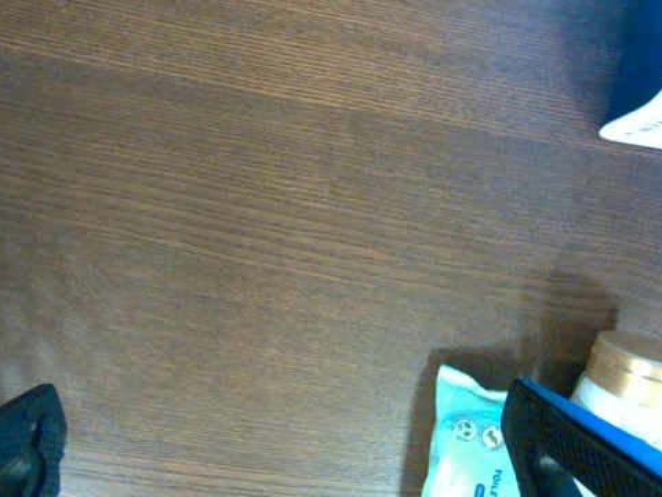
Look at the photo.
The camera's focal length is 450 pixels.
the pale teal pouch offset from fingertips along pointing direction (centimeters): 11
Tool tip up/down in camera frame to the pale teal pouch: down
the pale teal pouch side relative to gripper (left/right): right
